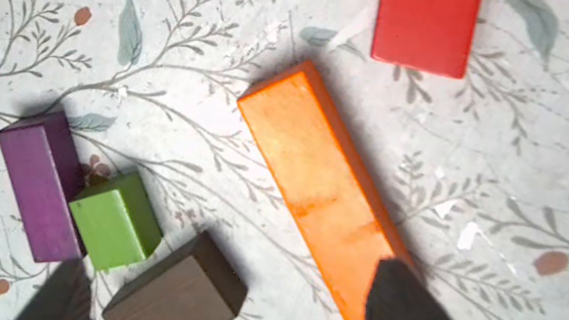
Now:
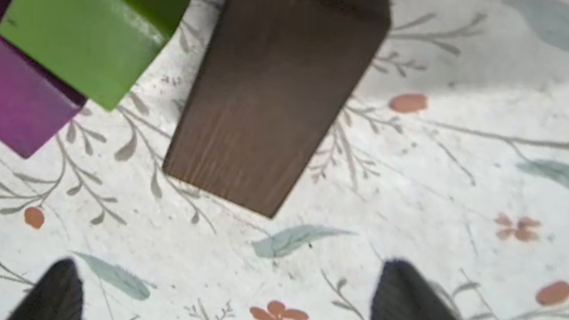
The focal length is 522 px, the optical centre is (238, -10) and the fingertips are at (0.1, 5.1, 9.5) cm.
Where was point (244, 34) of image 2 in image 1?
[176, 278]
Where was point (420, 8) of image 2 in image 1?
[257, 310]
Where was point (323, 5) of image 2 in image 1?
[215, 289]
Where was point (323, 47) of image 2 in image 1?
[206, 307]
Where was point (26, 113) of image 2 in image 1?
[54, 244]
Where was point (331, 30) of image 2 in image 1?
[213, 302]
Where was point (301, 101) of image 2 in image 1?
out of view
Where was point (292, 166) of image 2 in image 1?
out of view
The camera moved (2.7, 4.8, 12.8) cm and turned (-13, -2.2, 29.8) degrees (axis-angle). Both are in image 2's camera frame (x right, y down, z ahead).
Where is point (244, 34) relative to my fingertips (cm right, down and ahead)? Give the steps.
Same point in image 1: (176, 278)
Lens distortion: small, but non-square pixels can throw off triangulation
Depth by eye ≈ 10.1 cm
Right of the camera = (x - centre x) · depth / focal length = (244 - 238) · 10.1 / 522 = 0.1 cm
Down from the camera = (y - centre y) · depth / focal length = (34 - (-10)) · 10.1 / 522 = 0.9 cm
From the fingertips = (right, down, depth) - fingertips = (0.1, 0.9, 10.1) - (0.1, 5.1, 9.5) = (0.0, -4.2, 0.6) cm
Would closing now pinch that exact spot? no
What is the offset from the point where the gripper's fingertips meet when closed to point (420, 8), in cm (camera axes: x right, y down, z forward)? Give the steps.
Same point in image 1: (257, 310)
Lens distortion: small, but non-square pixels can throw off triangulation
Depth by eye ≈ 10.7 cm
Right of the camera = (x - centre x) · depth / focal length = (420 - 238) · 10.7 / 522 = 3.7 cm
Down from the camera = (y - centre y) · depth / focal length = (8 - (-10)) · 10.7 / 522 = 0.4 cm
From the fingertips = (right, down, depth) - fingertips = (3.7, 0.4, 10.7) - (0.1, 5.1, 9.5) = (3.6, -4.7, 1.2) cm
Would closing now pinch that exact spot? no
